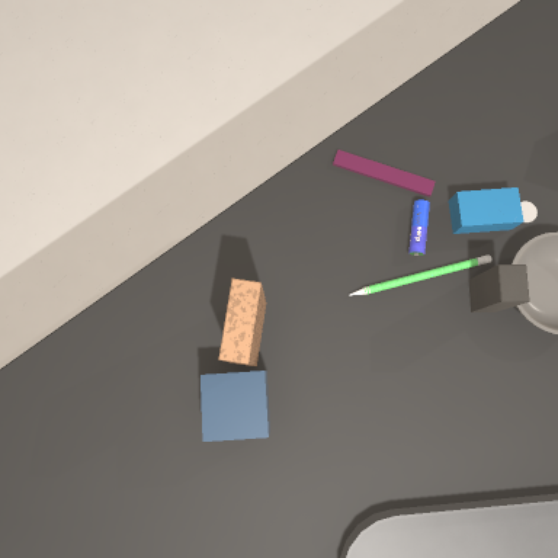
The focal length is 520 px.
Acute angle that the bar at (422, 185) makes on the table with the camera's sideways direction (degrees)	20
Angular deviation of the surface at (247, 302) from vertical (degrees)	90
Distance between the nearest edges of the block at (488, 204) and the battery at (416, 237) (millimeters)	20
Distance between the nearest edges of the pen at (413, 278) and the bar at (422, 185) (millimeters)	68
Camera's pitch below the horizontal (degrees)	79
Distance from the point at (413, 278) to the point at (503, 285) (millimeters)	84
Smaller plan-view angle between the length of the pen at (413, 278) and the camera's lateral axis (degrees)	15
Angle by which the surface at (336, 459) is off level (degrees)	0
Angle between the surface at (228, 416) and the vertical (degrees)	90
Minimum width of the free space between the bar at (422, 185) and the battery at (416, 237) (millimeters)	9
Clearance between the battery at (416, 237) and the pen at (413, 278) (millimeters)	15
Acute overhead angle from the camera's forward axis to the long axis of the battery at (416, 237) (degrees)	12
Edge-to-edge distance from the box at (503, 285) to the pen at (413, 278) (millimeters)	11
